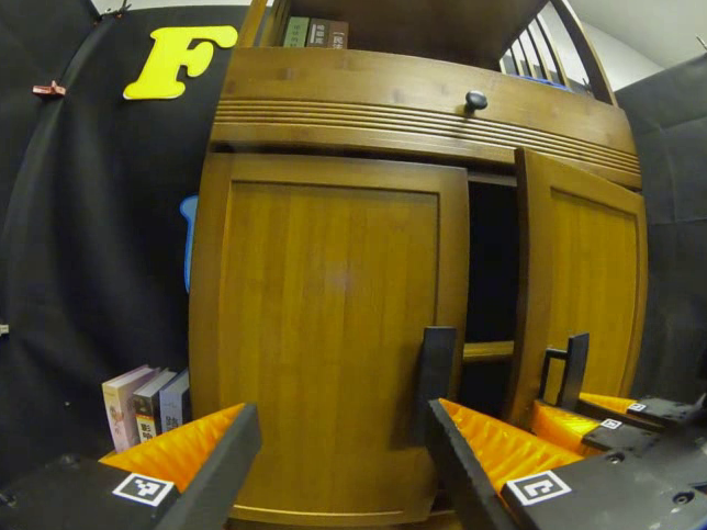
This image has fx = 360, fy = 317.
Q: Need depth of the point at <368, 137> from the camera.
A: The camera is 33.6 cm from the point at <368, 137>.
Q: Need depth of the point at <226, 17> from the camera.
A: The camera is 76.7 cm from the point at <226, 17>.
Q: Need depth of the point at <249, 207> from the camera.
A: The camera is 33.4 cm from the point at <249, 207>.
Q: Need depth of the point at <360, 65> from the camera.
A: The camera is 34.5 cm from the point at <360, 65>.
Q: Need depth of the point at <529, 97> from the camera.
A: The camera is 35.9 cm from the point at <529, 97>.
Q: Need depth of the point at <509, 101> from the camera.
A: The camera is 35.5 cm from the point at <509, 101>.
